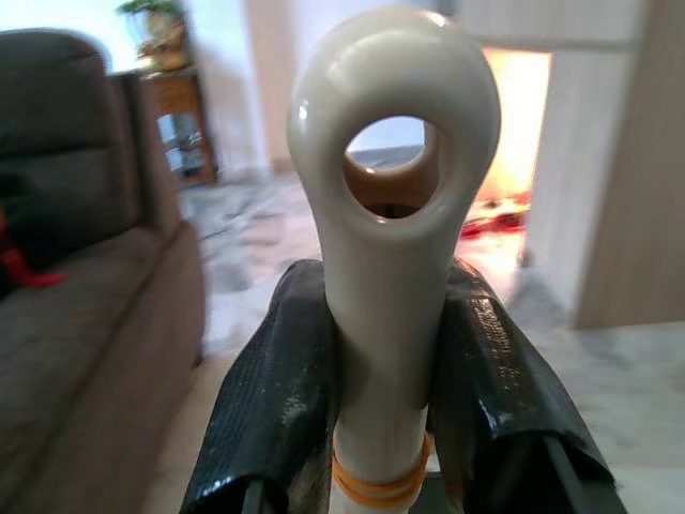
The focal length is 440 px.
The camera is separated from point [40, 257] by 878 mm.
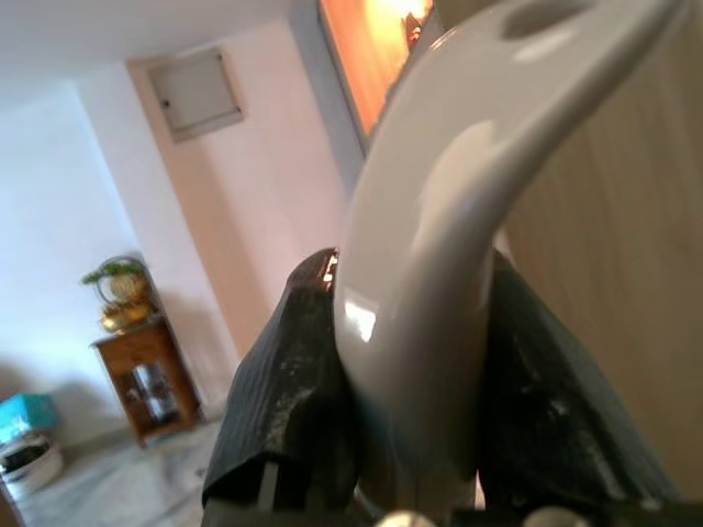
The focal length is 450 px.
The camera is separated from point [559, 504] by 75 mm.
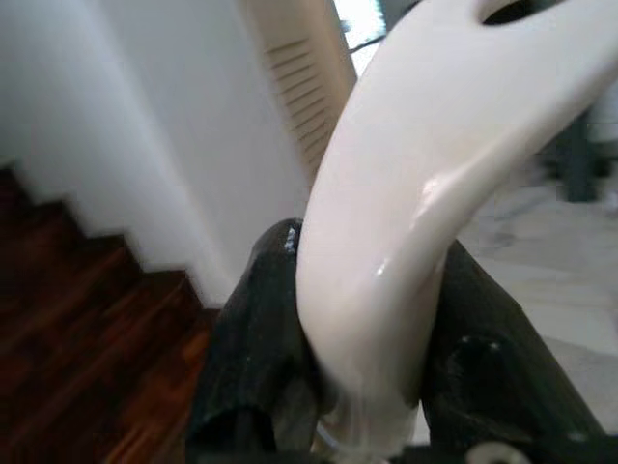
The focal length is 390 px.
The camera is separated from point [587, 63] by 68 mm.
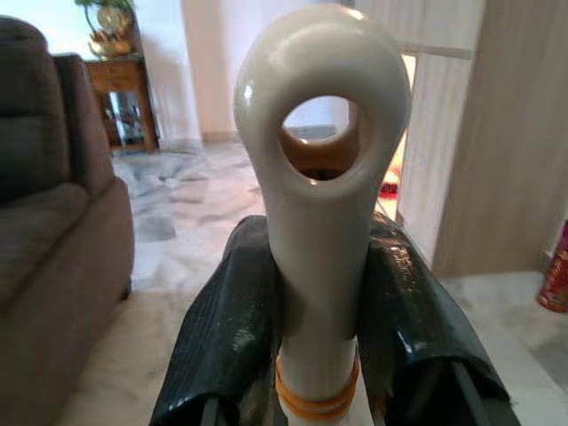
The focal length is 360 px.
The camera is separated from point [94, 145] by 1081 mm.
